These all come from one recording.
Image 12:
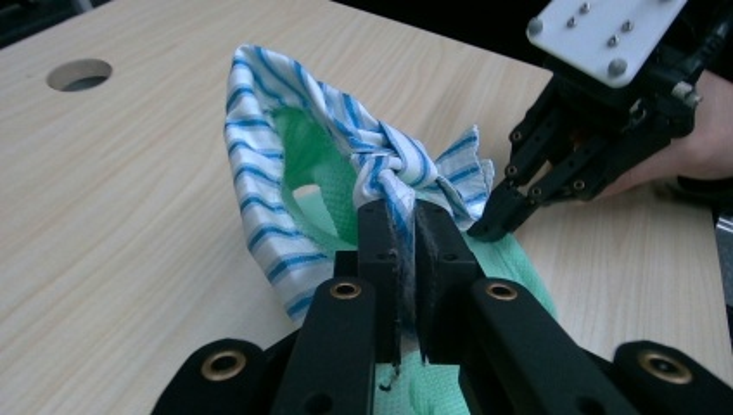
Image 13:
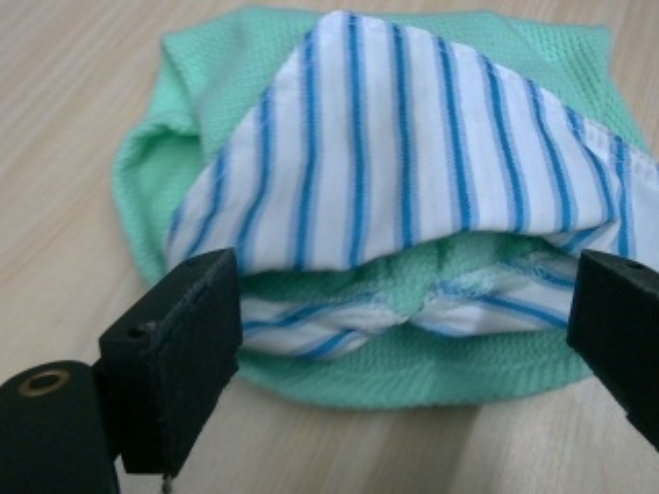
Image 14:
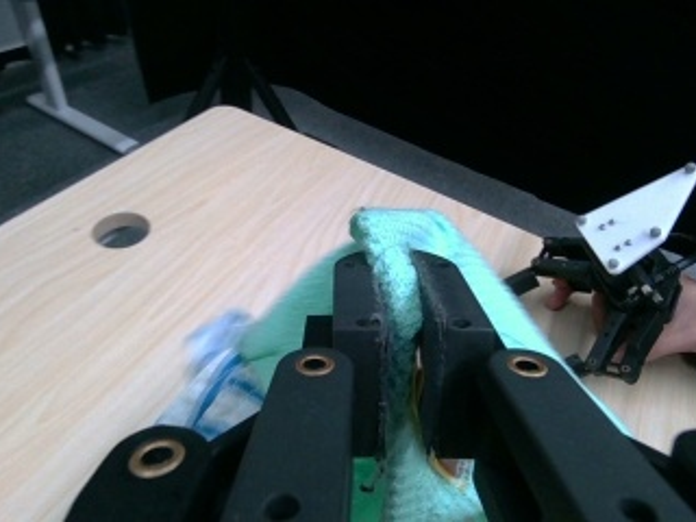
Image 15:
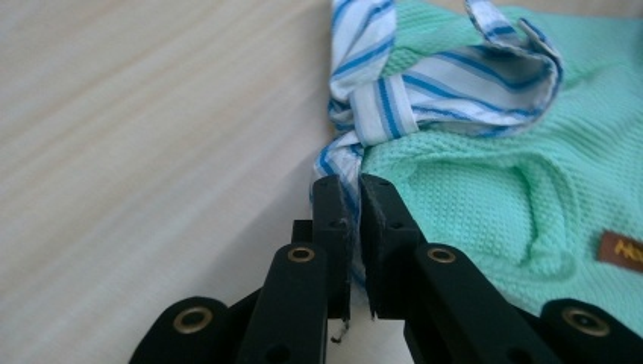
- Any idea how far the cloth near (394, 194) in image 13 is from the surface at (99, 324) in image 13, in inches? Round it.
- They're about 4 inches apart.
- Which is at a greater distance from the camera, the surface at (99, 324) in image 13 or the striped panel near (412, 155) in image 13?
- The surface at (99, 324) in image 13.
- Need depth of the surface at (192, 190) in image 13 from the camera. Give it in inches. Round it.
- The surface at (192, 190) in image 13 sits about 5 inches away.
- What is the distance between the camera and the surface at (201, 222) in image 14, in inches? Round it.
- That's 18 inches.
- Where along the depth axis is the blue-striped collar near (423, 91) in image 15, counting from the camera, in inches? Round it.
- The blue-striped collar near (423, 91) in image 15 sits about 5 inches away.
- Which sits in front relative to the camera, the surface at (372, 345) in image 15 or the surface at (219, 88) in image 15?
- Looks like the surface at (372, 345) in image 15.
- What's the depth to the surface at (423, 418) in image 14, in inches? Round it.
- Approximately 3 inches.
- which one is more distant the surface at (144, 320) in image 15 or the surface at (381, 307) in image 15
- That's the surface at (144, 320) in image 15.
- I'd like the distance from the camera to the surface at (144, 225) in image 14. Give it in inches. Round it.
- The surface at (144, 225) in image 14 sits about 18 inches away.
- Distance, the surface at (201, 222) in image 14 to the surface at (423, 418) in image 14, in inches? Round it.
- Around 16 inches, point to point.
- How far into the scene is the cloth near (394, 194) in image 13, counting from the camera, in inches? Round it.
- That's 4 inches.
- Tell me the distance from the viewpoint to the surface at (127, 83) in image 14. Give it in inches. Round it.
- Close to 74 inches.
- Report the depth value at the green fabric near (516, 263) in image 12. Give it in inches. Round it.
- About 9 inches.
